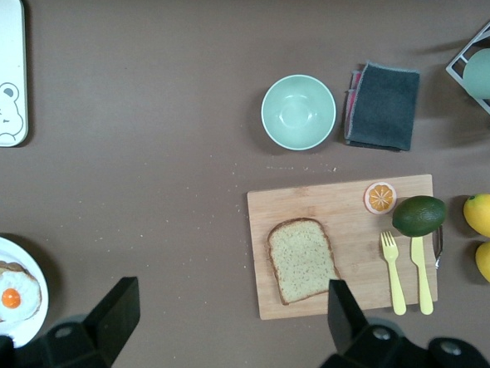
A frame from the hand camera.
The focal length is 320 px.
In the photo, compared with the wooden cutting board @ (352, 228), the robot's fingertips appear lower.
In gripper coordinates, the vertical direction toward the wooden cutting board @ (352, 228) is down.
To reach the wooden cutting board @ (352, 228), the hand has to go right.
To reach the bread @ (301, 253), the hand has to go right.
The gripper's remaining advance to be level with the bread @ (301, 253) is 39.6 centimeters.
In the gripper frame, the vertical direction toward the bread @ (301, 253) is down.
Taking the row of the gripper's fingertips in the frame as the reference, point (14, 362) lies below it.
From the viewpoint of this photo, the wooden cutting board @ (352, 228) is 57.1 centimeters away.
